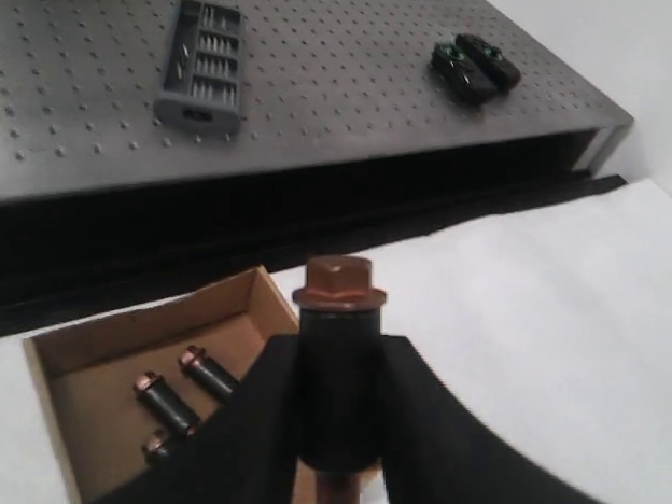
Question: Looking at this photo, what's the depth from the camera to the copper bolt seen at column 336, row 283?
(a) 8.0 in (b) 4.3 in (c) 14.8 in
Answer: b

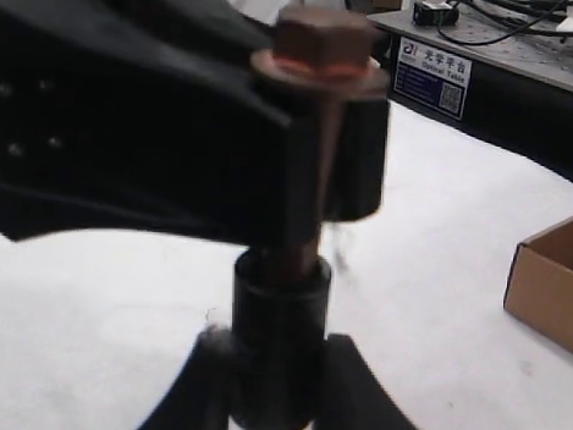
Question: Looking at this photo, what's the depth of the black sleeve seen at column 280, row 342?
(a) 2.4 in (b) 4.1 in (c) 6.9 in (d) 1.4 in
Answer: b

